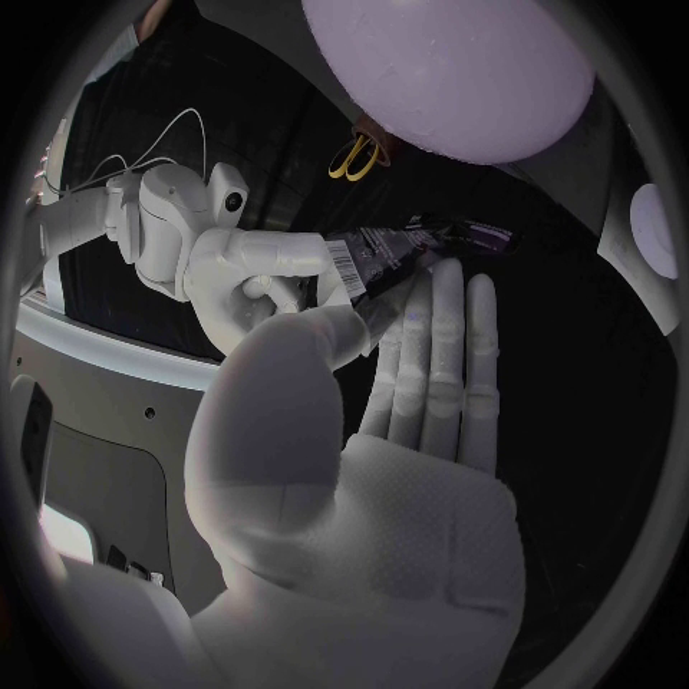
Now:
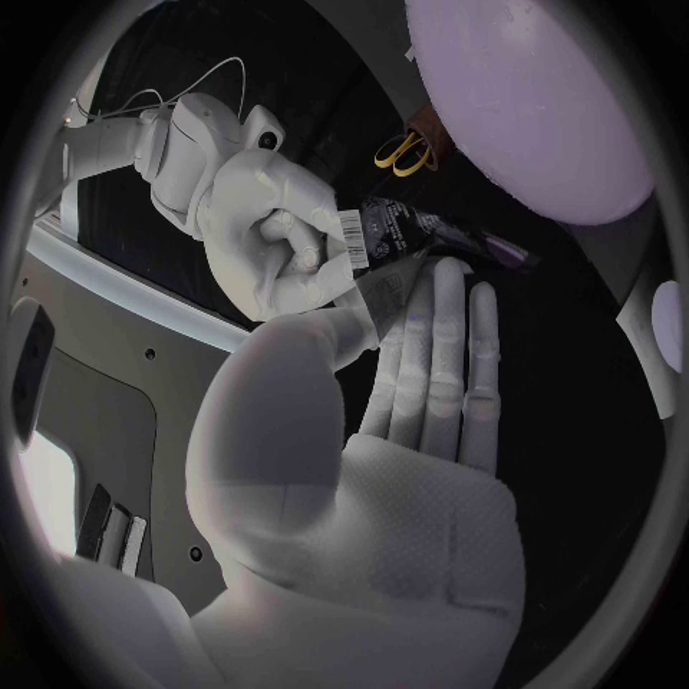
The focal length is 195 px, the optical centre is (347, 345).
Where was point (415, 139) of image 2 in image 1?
[364, 141]
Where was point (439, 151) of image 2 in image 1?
[389, 146]
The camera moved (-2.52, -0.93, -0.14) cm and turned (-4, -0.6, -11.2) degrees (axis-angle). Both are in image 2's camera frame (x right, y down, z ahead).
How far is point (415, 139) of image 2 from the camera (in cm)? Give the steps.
In image 1: (364, 141)
Lens distortion: too large to triangulate
Estimated depth ≈ 24.0 cm
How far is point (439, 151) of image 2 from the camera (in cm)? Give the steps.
In image 1: (389, 146)
Lens distortion: too large to triangulate
Estimated depth ≈ 22.1 cm
